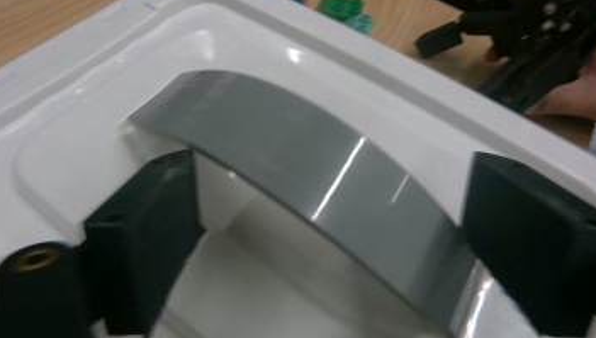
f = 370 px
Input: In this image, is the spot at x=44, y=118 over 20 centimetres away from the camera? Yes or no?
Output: No
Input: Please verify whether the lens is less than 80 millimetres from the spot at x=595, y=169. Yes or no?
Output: No
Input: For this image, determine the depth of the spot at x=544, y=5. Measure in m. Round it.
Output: Looks like 0.25 metres.
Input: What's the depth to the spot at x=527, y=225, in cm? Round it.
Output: The camera is 8 centimetres from the spot at x=527, y=225.
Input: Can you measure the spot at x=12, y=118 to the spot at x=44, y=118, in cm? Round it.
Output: Looks like 1 centimetre.
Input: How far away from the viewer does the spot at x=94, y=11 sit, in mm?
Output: About 353 millimetres.
